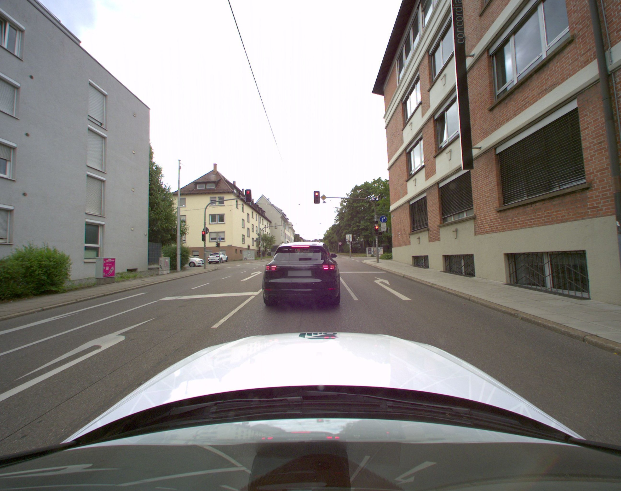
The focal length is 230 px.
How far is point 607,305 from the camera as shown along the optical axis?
16.2 feet

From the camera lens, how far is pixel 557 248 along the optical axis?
623 cm

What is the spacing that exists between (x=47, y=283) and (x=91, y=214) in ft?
20.7

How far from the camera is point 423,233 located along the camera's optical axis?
45.7 ft

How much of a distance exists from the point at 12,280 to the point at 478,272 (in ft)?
55.4

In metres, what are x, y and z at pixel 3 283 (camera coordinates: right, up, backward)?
(-10.29, -1.27, -7.68)

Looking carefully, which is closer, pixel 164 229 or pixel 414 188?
pixel 414 188

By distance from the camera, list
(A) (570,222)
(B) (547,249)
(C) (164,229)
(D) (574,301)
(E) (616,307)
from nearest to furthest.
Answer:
(E) (616,307) → (D) (574,301) → (A) (570,222) → (B) (547,249) → (C) (164,229)

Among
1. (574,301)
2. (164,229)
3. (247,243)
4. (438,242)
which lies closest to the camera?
(574,301)

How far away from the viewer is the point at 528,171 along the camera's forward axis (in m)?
7.15

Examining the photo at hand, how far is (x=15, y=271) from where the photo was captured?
7.73m

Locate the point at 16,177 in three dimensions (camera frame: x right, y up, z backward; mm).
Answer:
(-13110, 2908, -10197)

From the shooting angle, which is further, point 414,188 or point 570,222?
point 414,188

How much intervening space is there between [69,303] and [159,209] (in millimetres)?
13376

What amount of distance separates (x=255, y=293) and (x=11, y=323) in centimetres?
590

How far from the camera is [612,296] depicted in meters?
5.07

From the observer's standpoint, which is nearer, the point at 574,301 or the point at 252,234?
the point at 574,301

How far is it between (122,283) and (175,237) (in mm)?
10538

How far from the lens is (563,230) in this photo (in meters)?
6.05

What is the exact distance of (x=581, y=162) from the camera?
5.59m

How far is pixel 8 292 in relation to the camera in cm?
779

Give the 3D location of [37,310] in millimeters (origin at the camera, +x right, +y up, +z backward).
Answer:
(-8245, -1934, -6902)

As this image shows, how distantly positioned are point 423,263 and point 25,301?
58.5ft
